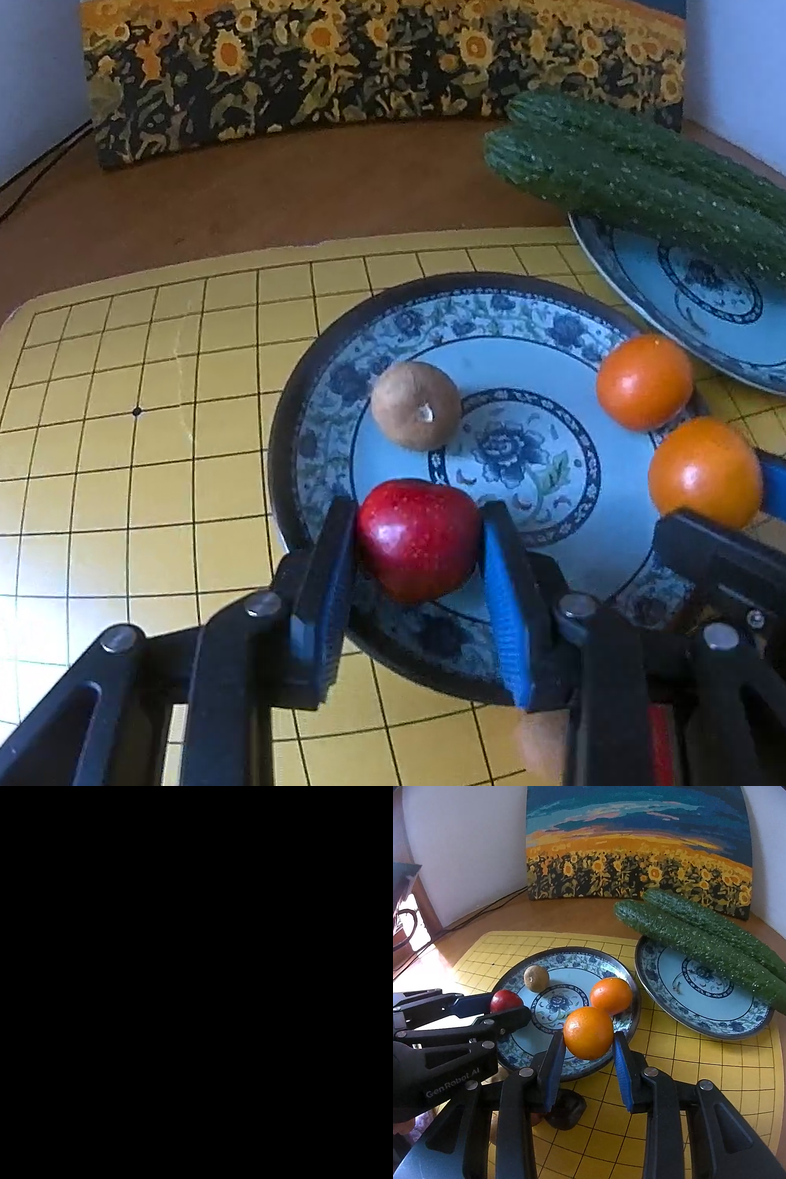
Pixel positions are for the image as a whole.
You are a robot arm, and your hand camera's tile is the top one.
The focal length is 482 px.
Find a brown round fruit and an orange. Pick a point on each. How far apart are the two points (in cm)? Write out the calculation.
Brown round fruit: pixel (417, 405), depth ≈ 13.1 cm
Orange: pixel (645, 381), depth ≈ 13.7 cm
Difference in the image plane ≈ 7.1 cm
Depth difference = 13.7 − 13.1 = 0.6 cm
Distance = √(difference in the image plane² + depth difference²) = √(7.1² + 0.6²) = 7.1 cm
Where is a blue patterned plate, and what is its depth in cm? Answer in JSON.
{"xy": [513, 316], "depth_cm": 18.0}
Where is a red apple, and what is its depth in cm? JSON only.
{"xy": [419, 538], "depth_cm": 10.1}
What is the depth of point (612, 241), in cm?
21.8
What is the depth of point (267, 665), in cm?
6.7
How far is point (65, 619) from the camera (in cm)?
10.7
